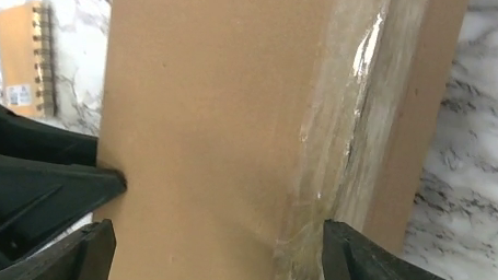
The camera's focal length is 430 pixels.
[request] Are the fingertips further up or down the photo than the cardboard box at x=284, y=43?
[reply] down
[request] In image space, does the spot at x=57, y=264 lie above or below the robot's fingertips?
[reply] below
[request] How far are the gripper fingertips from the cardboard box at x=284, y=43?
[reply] 7.9cm
